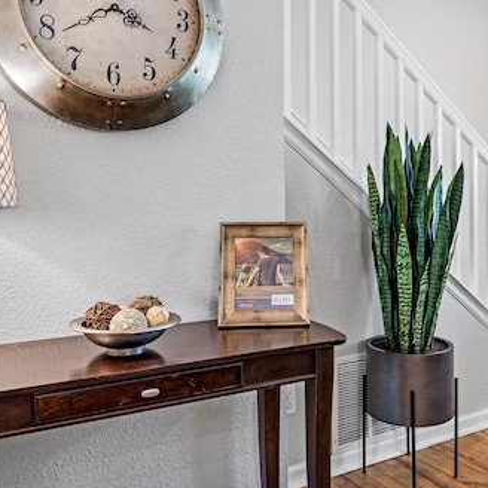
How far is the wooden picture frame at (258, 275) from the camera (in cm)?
179.1
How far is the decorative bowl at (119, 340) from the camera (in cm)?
139.6
